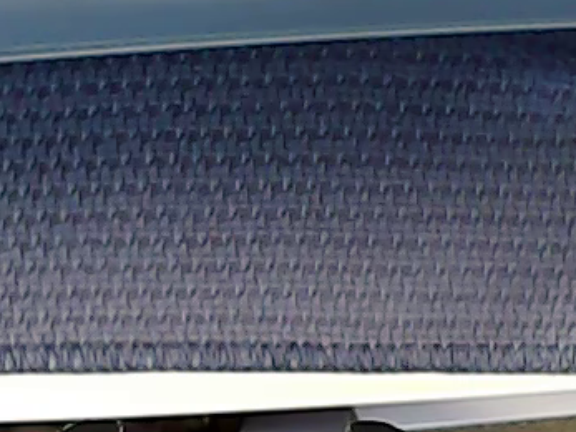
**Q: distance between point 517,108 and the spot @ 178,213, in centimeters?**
11.1

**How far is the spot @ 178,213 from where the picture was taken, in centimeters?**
34.2

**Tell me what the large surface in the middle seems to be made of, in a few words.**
woven fabric

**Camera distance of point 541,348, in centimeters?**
35.0

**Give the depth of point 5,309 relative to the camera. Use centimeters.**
34.3

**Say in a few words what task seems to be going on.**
unclear, no task visible

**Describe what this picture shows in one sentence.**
A close-up shows a dark blue to greyish-purple textured woven surface, with a smooth blue-grey band above it and a bright white strip below it.

